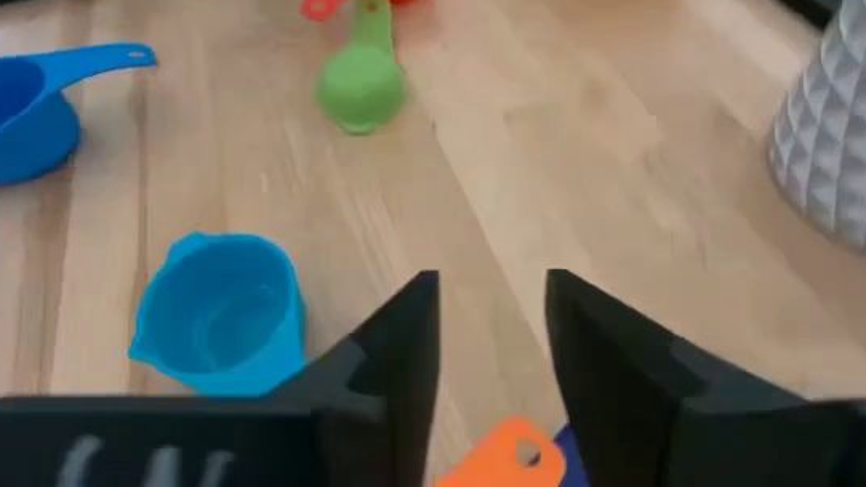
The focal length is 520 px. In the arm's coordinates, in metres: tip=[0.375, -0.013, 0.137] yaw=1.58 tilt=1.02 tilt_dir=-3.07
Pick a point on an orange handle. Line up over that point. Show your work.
Orange handle: at (498, 452)
Spot straight below the gripper: (498, 448)
Error right in the picture ≈ 0.000 m
Error up in the picture ≈ -0.001 m
Picture right, in the arm's axes = (cos(yaw), sin(yaw)) = (cos(1.58), sin(1.58)) = (-0.009, 1.000)
Picture up, in the arm's axes = (-sin(yaw), cos(yaw)) = (-1.000, -0.009)
Move = error right × picture right + error up × picture up = 0.000 × (-0.009, 1.000) + (-0.001) × (-1.000, -0.009) = (0.001, 0.000) m
New position = tip + move = (0.375, -0.013) + (0.001, 0.000) = (0.376, -0.013) m
Distance to move = √(0.001² + 0.000²) = 0.001 m
Already lined up (within 0.02 m)? 0.001 < 0.02, so yes
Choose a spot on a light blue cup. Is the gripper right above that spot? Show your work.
Light blue cup: at (221, 309)
Spot straight below the gripper: (498, 448)
Error right in the picture ≈ -0.138 m
Error up in the picture ≈ 0.067 m
Picture right, in the arm's axes = (cos(yaw), sin(yaw)) = (cos(1.58), sin(1.58)) = (-0.009, 1.000)
Picture up, in the arm's axes = (-sin(yaw), cos(yaw)) = (-1.000, -0.009)
Move = error right × picture right + error up × picture up = -0.138 × (-0.009, 1.000) + 0.067 × (-1.000, -0.009) = (-0.066, -0.139) m
New position = tip + move = (0.375, -0.013) + (-0.066, -0.139) = (0.309, -0.152) m
Distance to move = √((-0.066)² + (-0.139)²) = 0.154 m
Lined up (within 0.02 m)? 0.154 ≥ 0.02, so no
